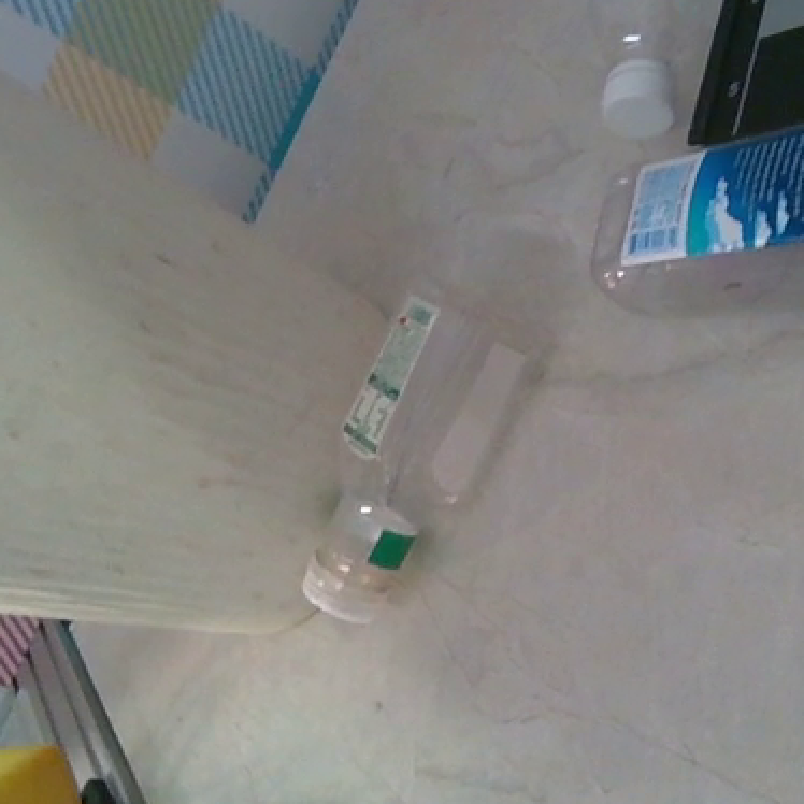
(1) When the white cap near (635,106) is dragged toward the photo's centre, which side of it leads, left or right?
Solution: Left.
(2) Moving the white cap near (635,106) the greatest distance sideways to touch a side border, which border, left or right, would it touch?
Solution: Left.
